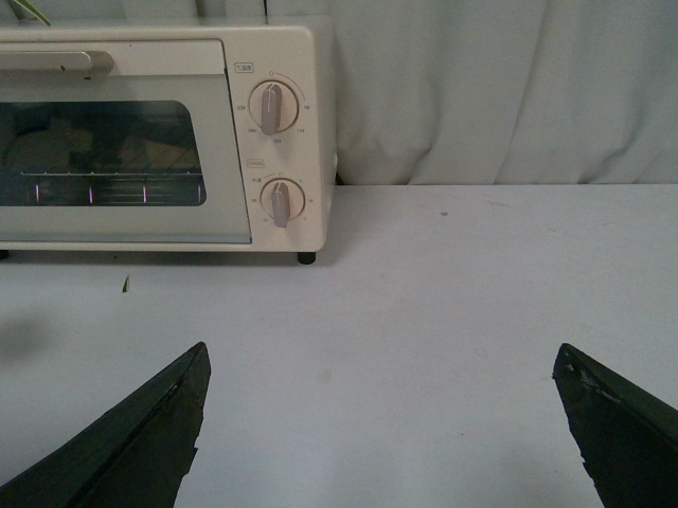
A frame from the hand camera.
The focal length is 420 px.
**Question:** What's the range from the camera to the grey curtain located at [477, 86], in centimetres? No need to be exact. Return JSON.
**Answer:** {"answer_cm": 50}

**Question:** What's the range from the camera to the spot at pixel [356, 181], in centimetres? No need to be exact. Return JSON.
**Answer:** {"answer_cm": 59}

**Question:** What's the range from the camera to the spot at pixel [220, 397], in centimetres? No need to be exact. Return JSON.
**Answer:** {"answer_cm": 28}

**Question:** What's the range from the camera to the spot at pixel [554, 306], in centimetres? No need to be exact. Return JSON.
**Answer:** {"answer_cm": 36}

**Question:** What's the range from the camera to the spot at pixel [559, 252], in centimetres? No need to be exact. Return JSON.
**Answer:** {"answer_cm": 44}

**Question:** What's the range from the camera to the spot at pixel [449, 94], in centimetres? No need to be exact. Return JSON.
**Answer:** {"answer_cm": 50}

